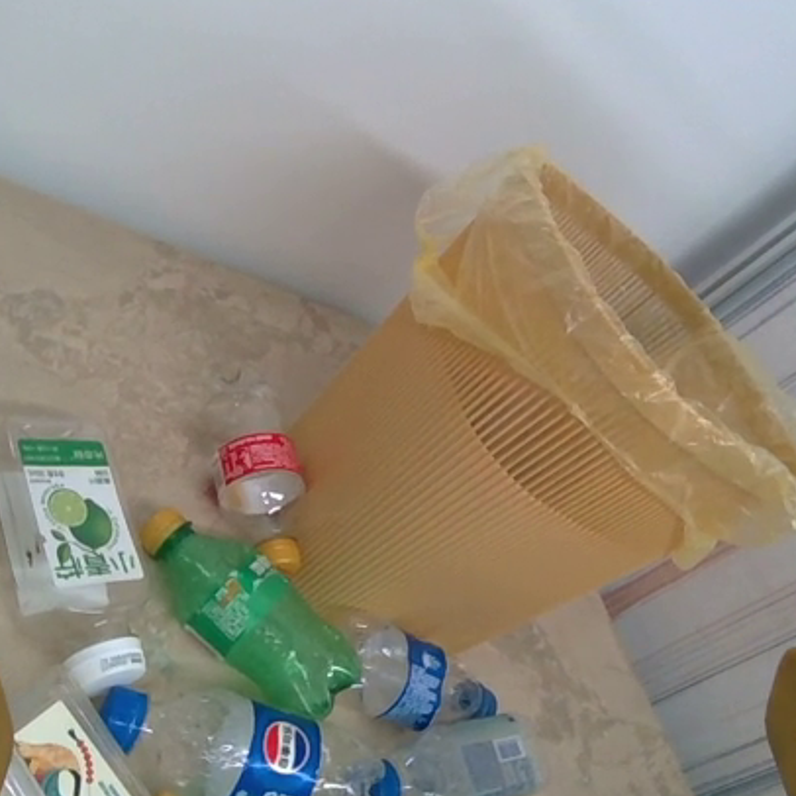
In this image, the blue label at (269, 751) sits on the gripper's left.
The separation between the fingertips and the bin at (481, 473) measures 14.2in.
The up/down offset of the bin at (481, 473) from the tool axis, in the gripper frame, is 6.3in down.
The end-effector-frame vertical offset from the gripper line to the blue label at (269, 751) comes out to 10.3in down.
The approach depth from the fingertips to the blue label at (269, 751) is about 8.1in.
